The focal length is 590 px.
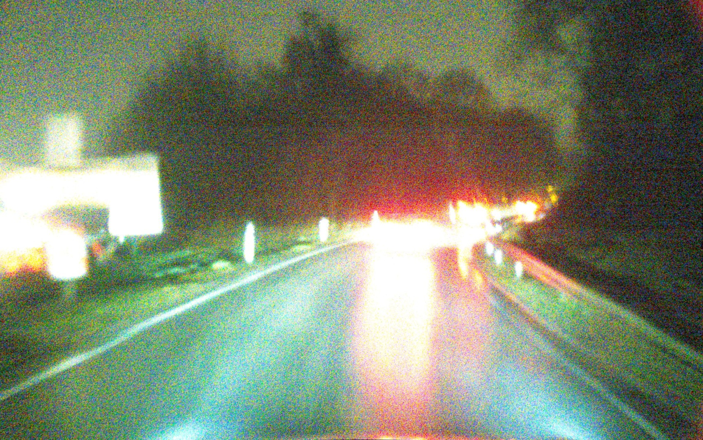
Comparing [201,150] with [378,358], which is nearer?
[378,358]

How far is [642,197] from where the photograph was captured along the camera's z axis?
47.9 feet

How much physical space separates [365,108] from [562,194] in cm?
1498

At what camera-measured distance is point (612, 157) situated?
61.9ft

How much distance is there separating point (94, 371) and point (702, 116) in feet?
69.4

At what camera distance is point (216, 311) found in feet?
30.2

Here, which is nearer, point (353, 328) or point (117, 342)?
point (117, 342)

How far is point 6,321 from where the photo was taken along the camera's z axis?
801 cm

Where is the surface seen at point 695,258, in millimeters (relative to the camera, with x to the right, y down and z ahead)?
(6562, 780, 11468)

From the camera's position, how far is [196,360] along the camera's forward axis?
627cm

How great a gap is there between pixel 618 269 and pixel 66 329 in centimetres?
1263

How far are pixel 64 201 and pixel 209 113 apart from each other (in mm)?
31415

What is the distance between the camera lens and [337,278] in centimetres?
1382

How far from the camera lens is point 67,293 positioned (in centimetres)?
1224

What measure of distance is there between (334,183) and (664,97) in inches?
1024

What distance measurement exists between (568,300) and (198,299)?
6.41m

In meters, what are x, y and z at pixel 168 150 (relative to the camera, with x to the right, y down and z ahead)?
(-3.33, -1.11, 10.46)

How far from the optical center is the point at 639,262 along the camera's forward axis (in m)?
14.1

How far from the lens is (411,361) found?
6426 millimetres

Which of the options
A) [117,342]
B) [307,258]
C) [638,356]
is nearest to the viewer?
[638,356]

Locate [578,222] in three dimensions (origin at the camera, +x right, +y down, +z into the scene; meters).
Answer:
(8.47, 0.21, 22.60)

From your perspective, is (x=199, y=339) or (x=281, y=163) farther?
(x=281, y=163)

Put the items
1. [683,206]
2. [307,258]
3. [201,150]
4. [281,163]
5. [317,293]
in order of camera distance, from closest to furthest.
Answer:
1. [317,293]
2. [683,206]
3. [307,258]
4. [281,163]
5. [201,150]
